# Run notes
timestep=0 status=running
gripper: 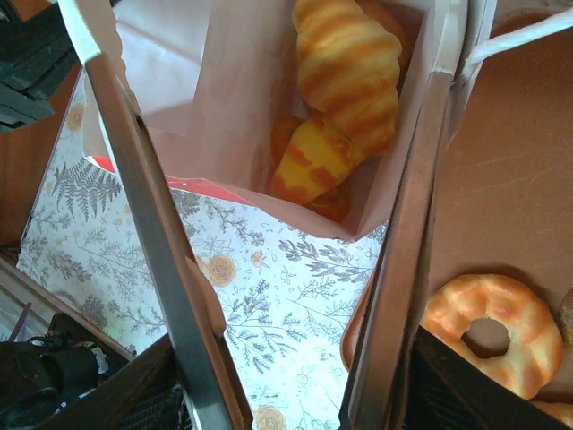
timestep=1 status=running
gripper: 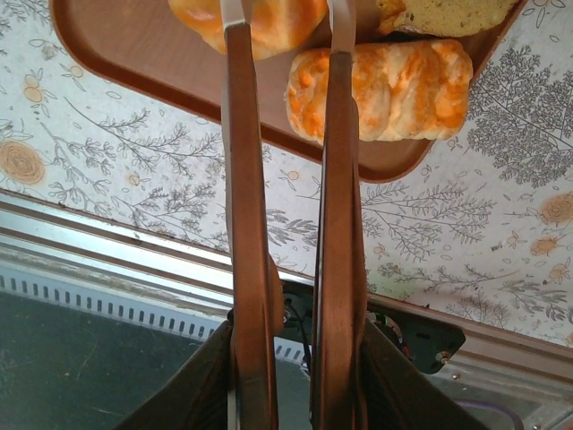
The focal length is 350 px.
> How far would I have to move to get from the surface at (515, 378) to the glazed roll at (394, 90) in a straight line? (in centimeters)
38.3 centimetres or so.
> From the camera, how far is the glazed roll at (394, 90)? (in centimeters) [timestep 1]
Looks like 20.4 centimetres.
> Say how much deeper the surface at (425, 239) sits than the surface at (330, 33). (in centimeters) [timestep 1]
My estimate is 8.7 centimetres.
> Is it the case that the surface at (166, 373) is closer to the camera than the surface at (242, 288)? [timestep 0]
yes
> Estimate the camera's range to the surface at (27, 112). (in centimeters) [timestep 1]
I'd estimate 26.7 centimetres.
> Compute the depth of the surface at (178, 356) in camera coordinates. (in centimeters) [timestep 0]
Around 7.0 centimetres.
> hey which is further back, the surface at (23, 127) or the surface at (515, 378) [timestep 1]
That's the surface at (515, 378).
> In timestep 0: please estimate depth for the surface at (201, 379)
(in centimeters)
It's 6.9 centimetres away.
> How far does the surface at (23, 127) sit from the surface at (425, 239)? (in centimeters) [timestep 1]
My estimate is 34.6 centimetres.
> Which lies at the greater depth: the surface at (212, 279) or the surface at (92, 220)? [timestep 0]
The surface at (92, 220) is deeper.
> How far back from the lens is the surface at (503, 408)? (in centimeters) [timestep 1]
That's 43.2 centimetres.
